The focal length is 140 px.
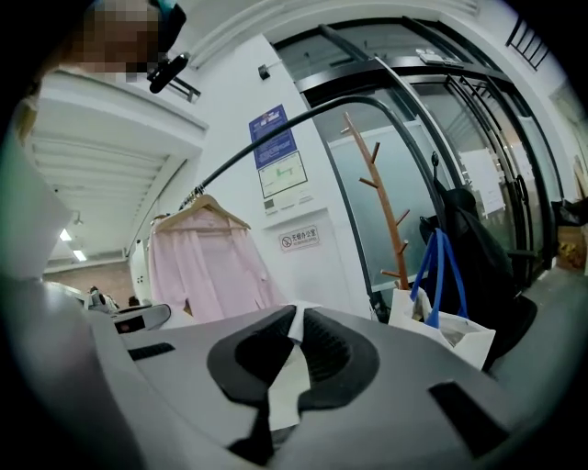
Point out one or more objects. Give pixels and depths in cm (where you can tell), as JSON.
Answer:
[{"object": "wooden coat tree", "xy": [386, 212], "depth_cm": 50.9}, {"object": "cloth", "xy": [287, 366]}]

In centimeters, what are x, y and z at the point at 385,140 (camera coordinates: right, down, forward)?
(69.5, -76.6, 87.4)

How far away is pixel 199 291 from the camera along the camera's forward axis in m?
0.374

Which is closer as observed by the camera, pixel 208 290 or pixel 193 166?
pixel 208 290

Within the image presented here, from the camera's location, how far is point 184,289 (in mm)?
332

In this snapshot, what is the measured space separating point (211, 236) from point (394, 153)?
1.318 metres

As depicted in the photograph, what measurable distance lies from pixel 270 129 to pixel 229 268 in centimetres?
90.7

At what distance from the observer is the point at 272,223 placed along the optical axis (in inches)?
32.17

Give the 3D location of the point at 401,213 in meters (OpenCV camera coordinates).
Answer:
(0.751, -0.169, 0.877)

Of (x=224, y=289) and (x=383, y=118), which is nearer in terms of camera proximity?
(x=224, y=289)

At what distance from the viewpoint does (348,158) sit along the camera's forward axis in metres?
0.981

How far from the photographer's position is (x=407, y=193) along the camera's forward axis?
0.852 meters

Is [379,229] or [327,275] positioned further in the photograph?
[379,229]

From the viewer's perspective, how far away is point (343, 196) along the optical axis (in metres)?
0.705

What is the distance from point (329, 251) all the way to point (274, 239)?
0.345 meters

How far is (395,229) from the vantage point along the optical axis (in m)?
0.496

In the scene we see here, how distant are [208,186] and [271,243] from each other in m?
0.813

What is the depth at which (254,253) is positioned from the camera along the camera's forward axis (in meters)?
0.666
